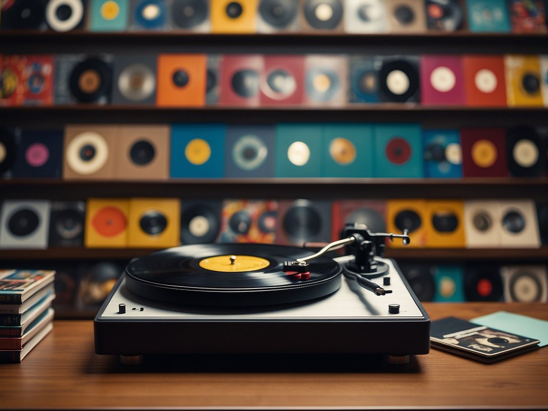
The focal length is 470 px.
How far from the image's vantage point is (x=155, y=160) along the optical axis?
2775 millimetres

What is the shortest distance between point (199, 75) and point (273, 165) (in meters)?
0.69

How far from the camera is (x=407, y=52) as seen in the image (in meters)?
2.94

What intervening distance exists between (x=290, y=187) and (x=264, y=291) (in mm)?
2057

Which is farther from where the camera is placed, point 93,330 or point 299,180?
point 299,180

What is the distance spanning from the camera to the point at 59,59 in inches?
110

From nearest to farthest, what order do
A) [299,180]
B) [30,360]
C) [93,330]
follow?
[30,360] → [93,330] → [299,180]

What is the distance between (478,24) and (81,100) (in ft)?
7.87

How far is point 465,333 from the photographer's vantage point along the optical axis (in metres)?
1.06

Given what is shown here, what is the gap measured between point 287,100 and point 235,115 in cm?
34

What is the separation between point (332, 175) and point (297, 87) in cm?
56

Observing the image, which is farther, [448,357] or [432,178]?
[432,178]

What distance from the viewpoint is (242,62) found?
2.79 metres

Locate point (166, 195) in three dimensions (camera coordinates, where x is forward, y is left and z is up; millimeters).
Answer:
(2926, 668, 63)

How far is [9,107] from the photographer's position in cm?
273

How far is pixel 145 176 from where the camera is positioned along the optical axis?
2759 millimetres

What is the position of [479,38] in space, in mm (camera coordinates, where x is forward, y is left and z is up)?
(2886, -1253, 1020)

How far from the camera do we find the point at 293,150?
2775 mm

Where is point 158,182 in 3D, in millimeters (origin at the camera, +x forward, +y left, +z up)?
(2731, 672, 134)

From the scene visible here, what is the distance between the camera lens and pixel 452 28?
9.25ft

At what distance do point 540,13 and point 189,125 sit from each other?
7.25ft

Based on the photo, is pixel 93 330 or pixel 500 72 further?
pixel 500 72

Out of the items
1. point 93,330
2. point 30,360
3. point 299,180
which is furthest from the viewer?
point 299,180
